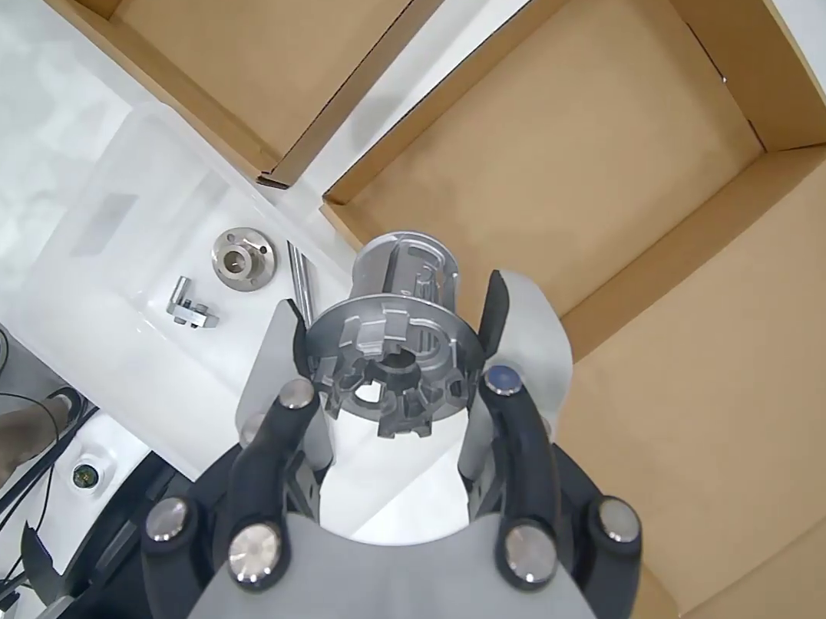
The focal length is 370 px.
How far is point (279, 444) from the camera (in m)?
0.08
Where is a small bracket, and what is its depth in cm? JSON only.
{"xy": [186, 309], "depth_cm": 32.3}
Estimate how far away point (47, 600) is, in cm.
63.4
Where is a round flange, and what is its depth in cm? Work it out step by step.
Location: (242, 261)
Edge pixels: (212, 259), (276, 259)
Size in pixels = 276 − 212 = 64 px
Physical size ≈ 5.4 cm
Distance from the camera = focal length × physical size ÷ size in pixels = 370 × 5.4 ÷ 64 = 31.2 cm
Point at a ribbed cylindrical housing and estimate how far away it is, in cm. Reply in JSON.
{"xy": [403, 338], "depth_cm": 10.3}
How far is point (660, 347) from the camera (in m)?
0.26
